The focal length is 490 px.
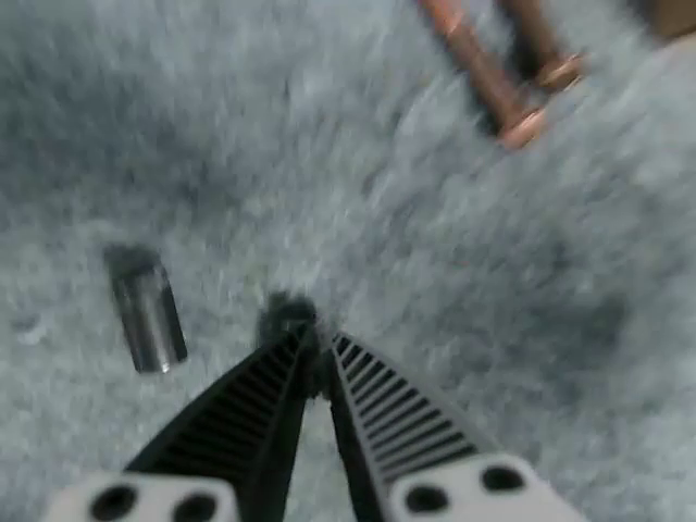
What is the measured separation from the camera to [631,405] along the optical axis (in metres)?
0.18

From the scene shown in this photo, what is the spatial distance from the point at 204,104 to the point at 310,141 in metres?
0.04

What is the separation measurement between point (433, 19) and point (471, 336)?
0.369 feet

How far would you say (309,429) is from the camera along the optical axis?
0.601 feet

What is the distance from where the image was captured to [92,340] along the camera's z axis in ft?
0.57

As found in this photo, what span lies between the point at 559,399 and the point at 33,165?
0.673 ft

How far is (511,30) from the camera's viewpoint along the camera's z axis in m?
0.17

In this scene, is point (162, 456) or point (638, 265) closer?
point (162, 456)

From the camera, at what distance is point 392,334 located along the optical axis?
18.0cm

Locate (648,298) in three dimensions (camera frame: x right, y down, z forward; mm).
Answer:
(110, 13, 181)

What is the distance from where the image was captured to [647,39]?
0.17 metres

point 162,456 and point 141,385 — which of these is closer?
point 162,456

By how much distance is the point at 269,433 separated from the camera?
9.3cm

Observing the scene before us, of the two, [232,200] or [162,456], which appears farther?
[232,200]

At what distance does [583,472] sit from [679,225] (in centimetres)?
9.9

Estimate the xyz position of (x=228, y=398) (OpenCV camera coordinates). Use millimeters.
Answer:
(-24, 28, 101)

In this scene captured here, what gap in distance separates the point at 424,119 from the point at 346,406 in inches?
4.29

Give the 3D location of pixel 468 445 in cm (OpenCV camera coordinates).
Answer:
(2.1, 3.2, 8.6)

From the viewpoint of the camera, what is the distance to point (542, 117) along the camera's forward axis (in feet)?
0.57

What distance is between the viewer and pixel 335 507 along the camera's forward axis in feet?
0.62

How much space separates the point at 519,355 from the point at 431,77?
0.10 metres
